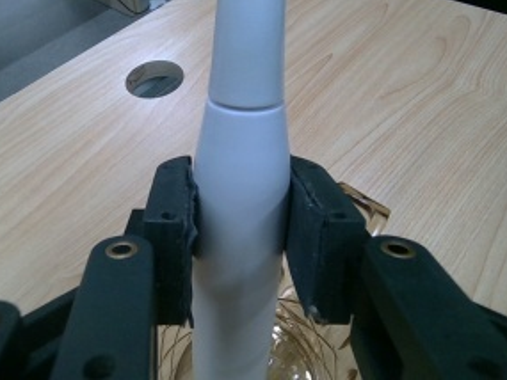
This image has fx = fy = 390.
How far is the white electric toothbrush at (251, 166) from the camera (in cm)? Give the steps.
Actual size ~ 2.2 cm
Endpoints: (194, 166), (289, 167)
Apparent size = sqrt((289 - 194)**2 + (167 - 166)**2) = 95 px
Depth = focal length * actual size / apparent size = 390 * 2.2 / 95 = 9.0 cm
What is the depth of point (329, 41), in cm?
33.1
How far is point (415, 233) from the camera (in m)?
0.213
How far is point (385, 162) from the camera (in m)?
0.245
